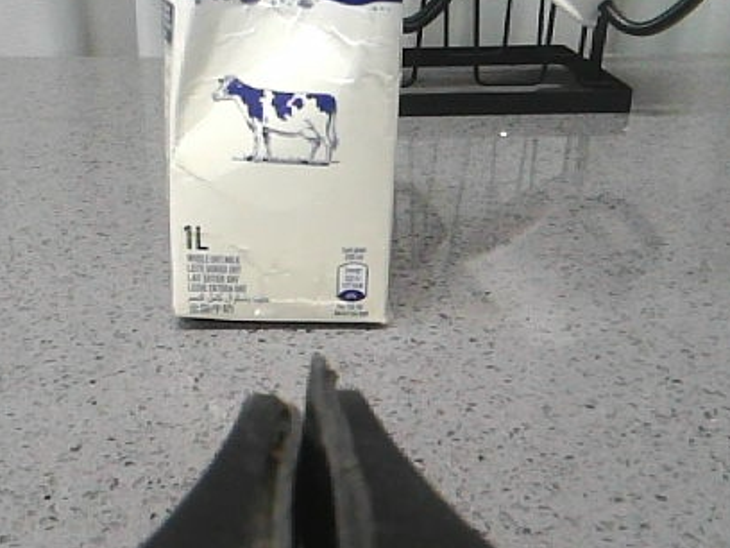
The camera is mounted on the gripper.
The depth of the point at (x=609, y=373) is 0.285 m.
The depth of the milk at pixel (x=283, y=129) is 0.268 m.
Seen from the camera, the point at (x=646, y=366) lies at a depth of 0.290 m.
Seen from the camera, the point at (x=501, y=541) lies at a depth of 0.216 m.
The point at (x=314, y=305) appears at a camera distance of 0.296 m.
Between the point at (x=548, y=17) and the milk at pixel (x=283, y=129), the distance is 0.446 m.
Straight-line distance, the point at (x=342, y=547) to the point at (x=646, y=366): 0.231 m.
